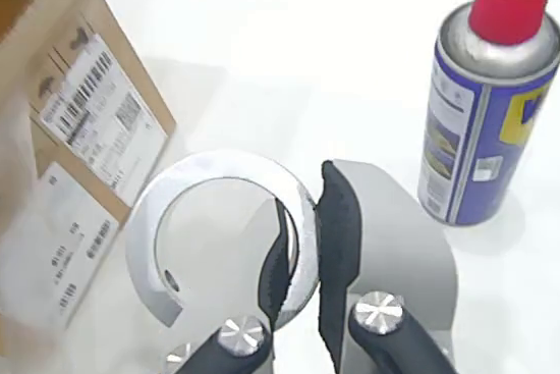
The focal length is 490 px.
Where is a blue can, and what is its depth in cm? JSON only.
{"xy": [497, 48], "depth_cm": 23.4}
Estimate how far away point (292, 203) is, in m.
0.124
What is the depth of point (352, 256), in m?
0.103
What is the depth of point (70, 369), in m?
0.358
